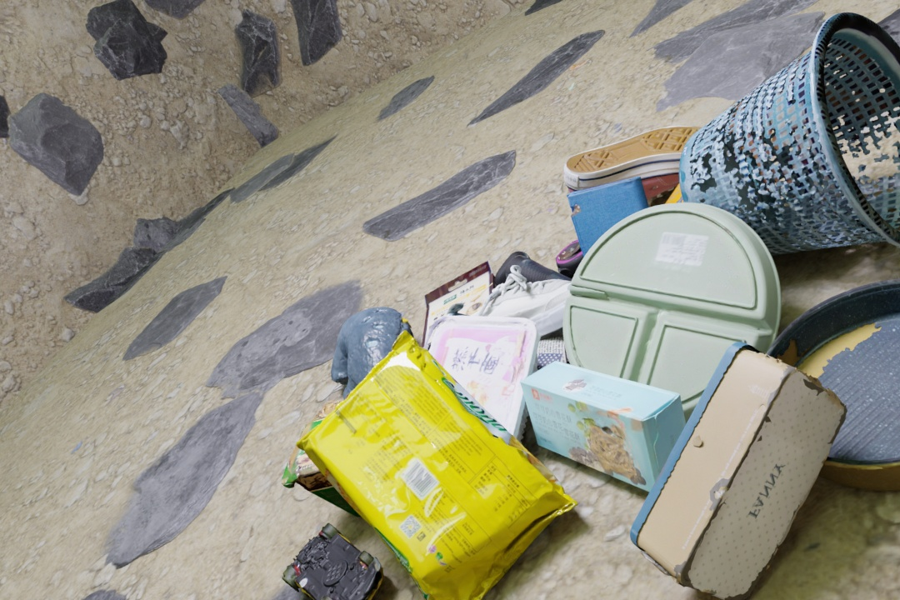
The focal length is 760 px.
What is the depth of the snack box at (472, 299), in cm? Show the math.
Endpoints: (488, 262), (422, 345)
Real size: about 14.5 cm
Apparent size = sqrt((488 - 422)^2 + (345 - 262)^2) = 106 px
Depth = focal length * real size / apparent size = 760 * 14.5 / 106 = 104.0 cm
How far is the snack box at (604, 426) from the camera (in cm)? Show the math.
Endpoints: (521, 382), (674, 446)
Real size: about 15.1 cm
Apparent size = sqrt((674 - 521)^2 + (446 - 382)^2) = 166 px
Depth = focal length * real size / apparent size = 760 * 15.1 / 166 = 69.1 cm
